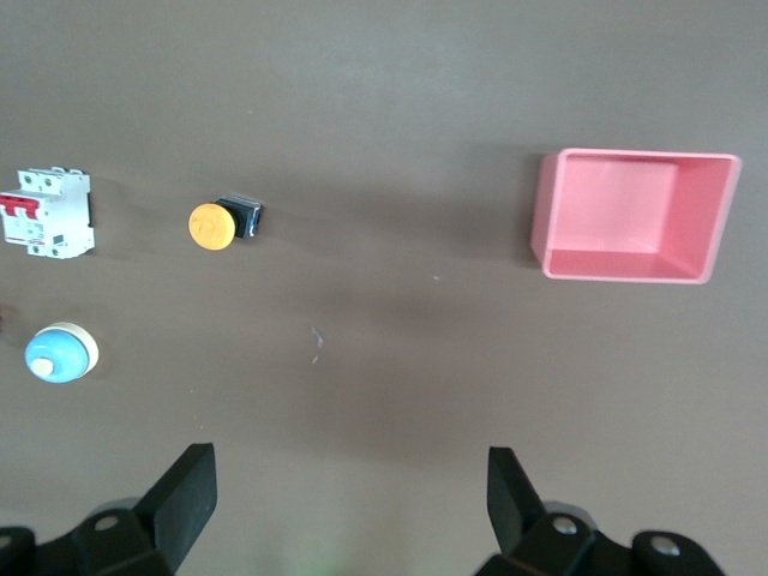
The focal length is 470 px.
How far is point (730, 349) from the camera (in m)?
0.50
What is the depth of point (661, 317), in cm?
49.0
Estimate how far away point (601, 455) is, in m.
0.55
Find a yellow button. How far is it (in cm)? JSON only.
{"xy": [211, 222], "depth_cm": 38.4}
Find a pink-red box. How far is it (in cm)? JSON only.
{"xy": [622, 215], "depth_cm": 45.5}
